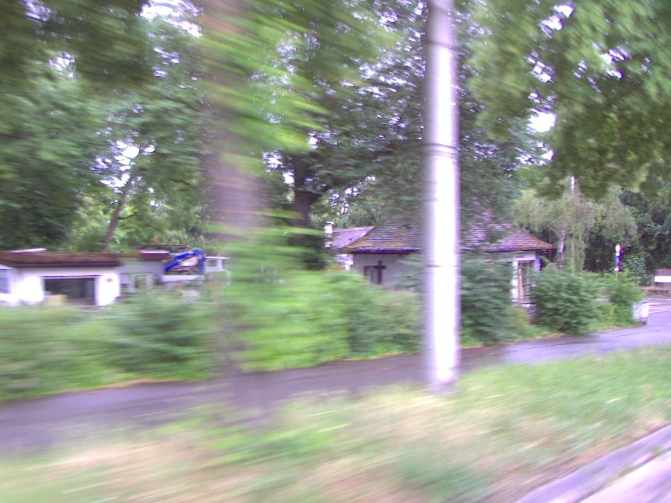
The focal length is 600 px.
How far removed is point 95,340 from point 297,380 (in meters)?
2.75

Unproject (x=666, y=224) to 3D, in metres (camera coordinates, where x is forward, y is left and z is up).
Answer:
(48.59, -23.90, 1.76)

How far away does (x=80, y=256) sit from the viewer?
18.5 meters

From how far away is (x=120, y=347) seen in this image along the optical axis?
7.58 metres

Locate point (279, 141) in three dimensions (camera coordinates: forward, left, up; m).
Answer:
(3.84, 0.36, 0.68)

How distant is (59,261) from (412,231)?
17427 mm

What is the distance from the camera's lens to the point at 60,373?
6.64 m

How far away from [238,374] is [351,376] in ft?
5.27

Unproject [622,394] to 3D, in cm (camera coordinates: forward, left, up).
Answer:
(698, -306, -151)

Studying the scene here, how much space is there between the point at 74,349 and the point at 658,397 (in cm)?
677

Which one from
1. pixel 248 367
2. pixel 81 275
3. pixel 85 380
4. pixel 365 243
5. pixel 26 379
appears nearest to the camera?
pixel 26 379

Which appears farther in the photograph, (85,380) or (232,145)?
(85,380)

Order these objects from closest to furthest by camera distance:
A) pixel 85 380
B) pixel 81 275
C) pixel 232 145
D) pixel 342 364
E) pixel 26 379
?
pixel 232 145 < pixel 26 379 < pixel 85 380 < pixel 342 364 < pixel 81 275

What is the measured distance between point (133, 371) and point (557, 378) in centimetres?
538

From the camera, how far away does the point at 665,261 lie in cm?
5052

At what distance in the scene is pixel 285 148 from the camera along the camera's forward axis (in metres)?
3.92

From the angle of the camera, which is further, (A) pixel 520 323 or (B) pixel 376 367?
(A) pixel 520 323

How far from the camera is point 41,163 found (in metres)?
15.0

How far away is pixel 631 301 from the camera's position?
74.6 feet

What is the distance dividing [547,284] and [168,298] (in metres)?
10.8

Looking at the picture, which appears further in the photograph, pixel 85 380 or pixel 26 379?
pixel 85 380

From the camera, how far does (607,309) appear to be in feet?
71.3

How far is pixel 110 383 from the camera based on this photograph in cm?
706
